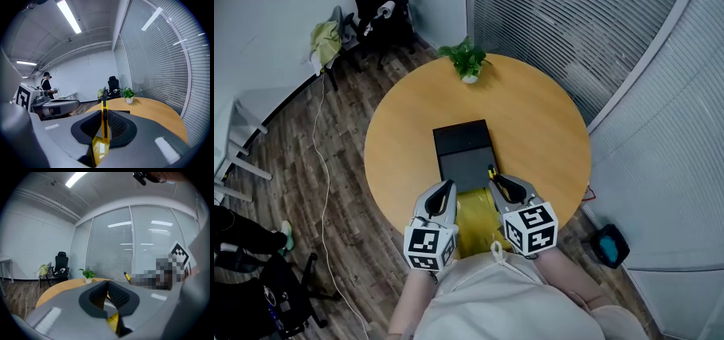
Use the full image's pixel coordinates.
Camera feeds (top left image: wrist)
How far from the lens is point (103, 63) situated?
92.63 inches

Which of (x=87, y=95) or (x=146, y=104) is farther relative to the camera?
(x=87, y=95)

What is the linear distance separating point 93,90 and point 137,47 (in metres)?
2.40

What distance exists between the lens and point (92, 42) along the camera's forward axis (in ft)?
6.76

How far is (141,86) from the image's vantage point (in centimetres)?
81.9

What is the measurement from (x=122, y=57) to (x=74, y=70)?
7.939 ft

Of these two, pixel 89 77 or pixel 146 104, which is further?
pixel 89 77

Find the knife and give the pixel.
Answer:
(104, 121)

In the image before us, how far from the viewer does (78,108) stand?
1998 mm

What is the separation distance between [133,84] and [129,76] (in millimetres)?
248

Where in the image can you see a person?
(46, 86)

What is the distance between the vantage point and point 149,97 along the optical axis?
622mm

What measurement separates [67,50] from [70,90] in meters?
2.27

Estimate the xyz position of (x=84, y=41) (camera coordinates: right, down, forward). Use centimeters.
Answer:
(-105.9, -222.0, 196.3)

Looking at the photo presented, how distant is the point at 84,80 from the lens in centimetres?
244.9

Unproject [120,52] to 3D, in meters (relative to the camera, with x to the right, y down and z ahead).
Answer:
(0.504, -1.026, 1.411)

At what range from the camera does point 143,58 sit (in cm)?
61.1

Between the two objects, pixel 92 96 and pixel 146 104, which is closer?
pixel 146 104

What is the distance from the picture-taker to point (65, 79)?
2.44 m
